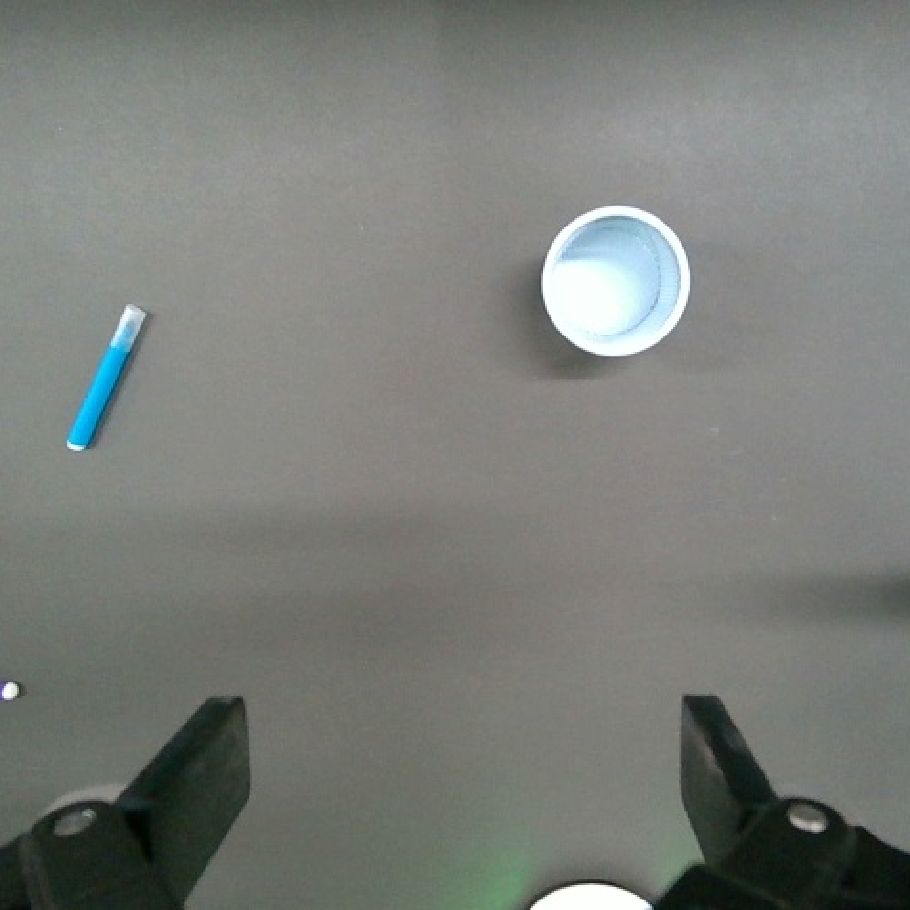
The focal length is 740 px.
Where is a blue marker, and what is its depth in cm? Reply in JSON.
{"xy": [130, 324], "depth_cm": 58.8}
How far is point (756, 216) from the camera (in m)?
0.534
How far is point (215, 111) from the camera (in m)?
0.547
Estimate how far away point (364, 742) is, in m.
0.668
